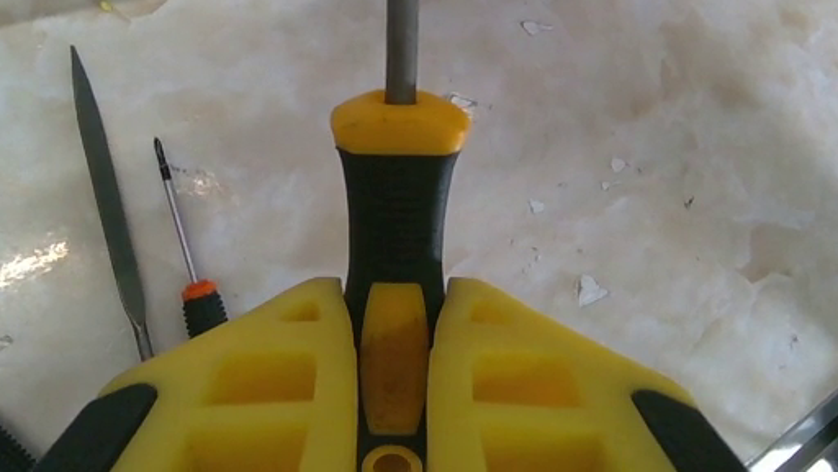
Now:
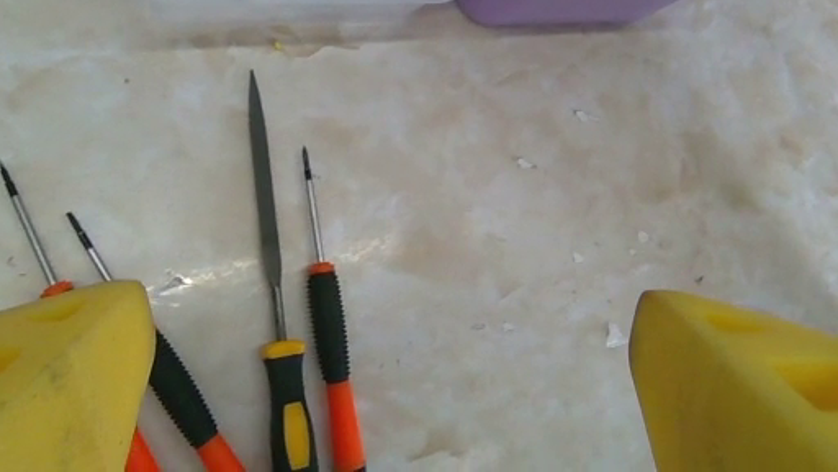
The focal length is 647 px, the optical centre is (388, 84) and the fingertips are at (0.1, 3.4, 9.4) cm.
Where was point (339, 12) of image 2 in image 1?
out of view
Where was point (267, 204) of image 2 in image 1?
[116, 218]
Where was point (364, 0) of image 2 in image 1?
out of view
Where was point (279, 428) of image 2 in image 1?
out of view
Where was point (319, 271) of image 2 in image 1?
[193, 295]
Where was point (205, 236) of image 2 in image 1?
[36, 277]
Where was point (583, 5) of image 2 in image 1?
out of view
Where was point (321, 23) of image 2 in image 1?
out of view
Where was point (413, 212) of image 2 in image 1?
[319, 190]
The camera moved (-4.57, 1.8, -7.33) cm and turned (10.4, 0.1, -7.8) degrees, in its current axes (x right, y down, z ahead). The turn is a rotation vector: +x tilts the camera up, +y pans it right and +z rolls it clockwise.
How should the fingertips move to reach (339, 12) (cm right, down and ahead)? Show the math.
Match in image 1: out of view, so can't triangulate
Depth by eye ≈ 30.9 cm
Right of the camera = (x - centre x) · depth / focal length = (339 - 388) · 30.9 / 647 = -2.3 cm
Down from the camera = (y - centre y) · depth / focal length = (12 - 84) · 30.9 / 647 = -3.4 cm
Offset = (right, down, depth) - fingertips = (-2.3, -3.4, 30.9) - (0.1, 3.4, 9.4) = (-2.4, -6.8, 21.5) cm
Is that point where the fingertips would close? no
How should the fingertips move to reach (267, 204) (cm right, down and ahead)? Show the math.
Match in image 1: (116, 218)
Lens distortion: small
Without the rotation = (116, 218) rotated by (-10.4, -0.1, 7.8) degrees = (76, 305)
Parallax in x = 76 - 267 = -191 px
Pixels from centre = 76 - 388 = -312 px
Depth = (focal length · move right - pixels from centre · move ahead) / parallax = (647 · (-4.57) - (-312) · (-7.33)) / (-191) = (-2956.79 - 2286.96) / (-191) = -5243.75 / (-191) = 27.5 cm
Right of the camera = (x - centre x) · depth / focal length = (267 - 388) · 27.5 / 647 = -5.1 cm
Down from the camera = (y - centre y) · depth / focal length = (204 - 84) · 27.5 / 647 = 5.1 cm
Offset = (right, down, depth) - fingertips = (-5.1, 5.1, 27.5) - (0.1, 3.4, 9.4) = (-5.2, 1.7, 18.1) cm
Is that point where the fingertips would close? no
